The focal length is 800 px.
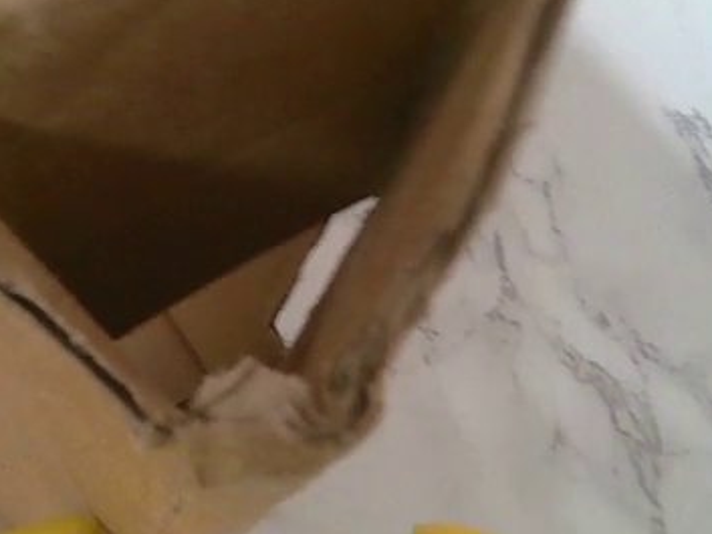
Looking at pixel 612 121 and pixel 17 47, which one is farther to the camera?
pixel 612 121

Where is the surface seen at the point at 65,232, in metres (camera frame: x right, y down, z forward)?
(-0.025, -0.003, 0.066)

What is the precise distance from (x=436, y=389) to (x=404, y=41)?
0.481 ft

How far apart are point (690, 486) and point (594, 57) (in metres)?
0.132

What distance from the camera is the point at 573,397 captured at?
0.704ft

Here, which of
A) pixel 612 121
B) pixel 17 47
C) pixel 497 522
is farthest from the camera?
pixel 612 121

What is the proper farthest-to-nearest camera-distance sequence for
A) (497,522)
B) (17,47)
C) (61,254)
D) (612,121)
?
(612,121)
(497,522)
(61,254)
(17,47)

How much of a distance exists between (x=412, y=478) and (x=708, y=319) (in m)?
0.097

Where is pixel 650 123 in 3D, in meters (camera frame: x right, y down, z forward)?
(0.089, -0.044, 0.255)

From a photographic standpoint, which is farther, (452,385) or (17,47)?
(452,385)

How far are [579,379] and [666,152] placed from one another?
82 millimetres

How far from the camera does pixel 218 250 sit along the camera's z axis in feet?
0.284

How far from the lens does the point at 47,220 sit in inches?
2.47

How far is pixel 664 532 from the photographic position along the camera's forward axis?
20.5cm

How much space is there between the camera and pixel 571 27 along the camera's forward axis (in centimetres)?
26.5

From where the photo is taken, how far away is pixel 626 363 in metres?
0.221

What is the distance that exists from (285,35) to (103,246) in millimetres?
26

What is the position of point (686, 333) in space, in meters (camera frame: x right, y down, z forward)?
(0.089, 0.018, 0.229)

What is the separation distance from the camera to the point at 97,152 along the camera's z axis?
59mm

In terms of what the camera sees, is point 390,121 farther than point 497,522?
No

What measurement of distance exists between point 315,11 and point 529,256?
17.6cm

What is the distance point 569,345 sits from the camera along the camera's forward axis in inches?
8.67

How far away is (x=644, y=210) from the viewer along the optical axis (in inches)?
9.54
